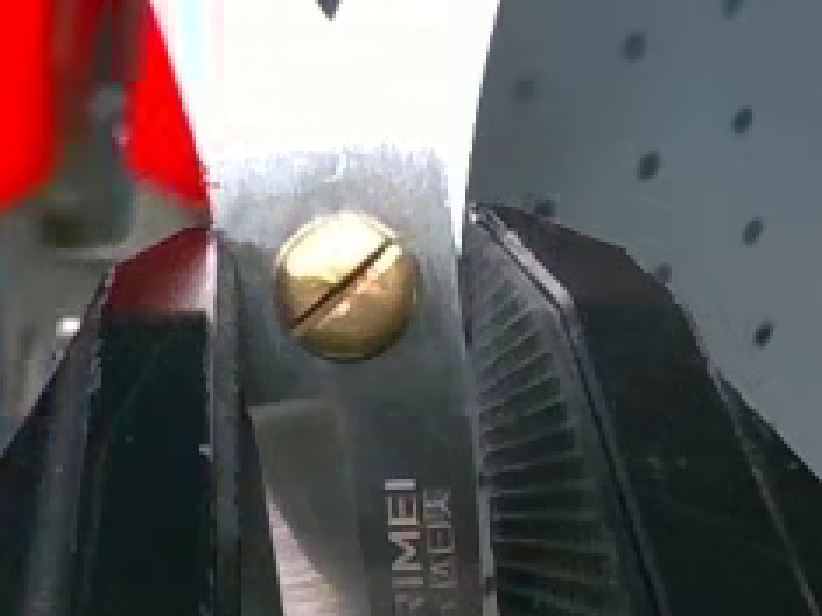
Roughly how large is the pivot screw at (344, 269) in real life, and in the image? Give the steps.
Actual size ≈ 1.0 cm
Opposite edges: (344, 211), (344, 358)
Apparent size = 358 − 211 = 147 px
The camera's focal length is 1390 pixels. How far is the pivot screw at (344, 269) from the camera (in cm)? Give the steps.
Distance = focal length × actual size / apparent size = 1390 × 1.0 / 147 = 9.5 cm
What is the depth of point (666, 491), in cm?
6.9
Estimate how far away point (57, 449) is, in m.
0.075
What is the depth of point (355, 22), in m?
0.094
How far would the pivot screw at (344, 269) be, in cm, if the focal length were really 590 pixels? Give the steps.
Distance = focal length × actual size / apparent size = 590 × 1.0 / 147 = 4.0 cm
